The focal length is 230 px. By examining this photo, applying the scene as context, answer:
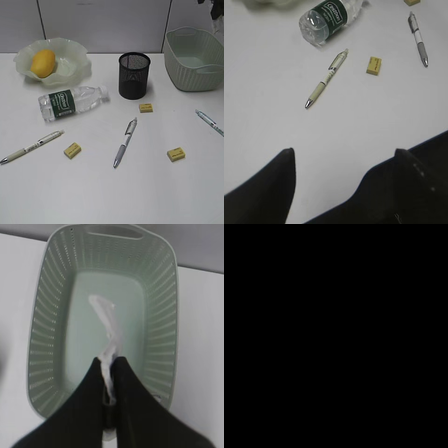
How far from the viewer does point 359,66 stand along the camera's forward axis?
42.4cm

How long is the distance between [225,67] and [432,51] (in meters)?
0.388

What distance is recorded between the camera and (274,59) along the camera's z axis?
0.426m

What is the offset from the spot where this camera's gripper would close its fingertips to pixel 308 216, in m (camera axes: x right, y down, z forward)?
(-0.039, 0.110, 0.187)

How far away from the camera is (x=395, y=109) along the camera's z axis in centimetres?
38.4

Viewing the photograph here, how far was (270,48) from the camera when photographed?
439mm

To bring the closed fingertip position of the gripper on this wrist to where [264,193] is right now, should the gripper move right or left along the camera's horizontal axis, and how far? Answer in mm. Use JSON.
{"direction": "left", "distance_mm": 28}

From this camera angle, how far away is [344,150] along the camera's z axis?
35.0cm

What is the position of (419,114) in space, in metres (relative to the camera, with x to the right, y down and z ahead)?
(0.139, 0.004, 0.380)

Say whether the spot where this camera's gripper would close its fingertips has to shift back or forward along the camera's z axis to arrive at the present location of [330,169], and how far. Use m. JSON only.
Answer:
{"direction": "forward", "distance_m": 0.214}

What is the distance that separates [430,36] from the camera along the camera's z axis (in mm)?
463

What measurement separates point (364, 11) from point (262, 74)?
0.853ft

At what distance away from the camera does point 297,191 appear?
0.322 meters

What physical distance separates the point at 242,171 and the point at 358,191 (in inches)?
6.55

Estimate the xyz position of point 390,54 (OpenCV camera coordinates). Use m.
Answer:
(0.105, -0.112, 0.439)

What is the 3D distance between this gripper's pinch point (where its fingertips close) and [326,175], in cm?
22.1

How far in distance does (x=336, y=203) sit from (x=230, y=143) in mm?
178

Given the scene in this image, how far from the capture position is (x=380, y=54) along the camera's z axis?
0.438 metres

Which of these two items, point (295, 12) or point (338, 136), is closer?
point (338, 136)

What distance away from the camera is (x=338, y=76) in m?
0.412

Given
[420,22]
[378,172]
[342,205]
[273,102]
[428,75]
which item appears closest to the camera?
[342,205]

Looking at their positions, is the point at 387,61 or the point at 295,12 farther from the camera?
the point at 295,12

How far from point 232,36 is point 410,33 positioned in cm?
35.5

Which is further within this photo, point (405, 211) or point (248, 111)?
point (248, 111)

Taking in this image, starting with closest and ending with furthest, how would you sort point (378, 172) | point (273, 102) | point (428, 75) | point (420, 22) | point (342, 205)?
point (342, 205), point (378, 172), point (273, 102), point (428, 75), point (420, 22)

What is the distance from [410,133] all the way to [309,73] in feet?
0.660

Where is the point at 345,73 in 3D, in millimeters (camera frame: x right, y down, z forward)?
(17, -69, 415)
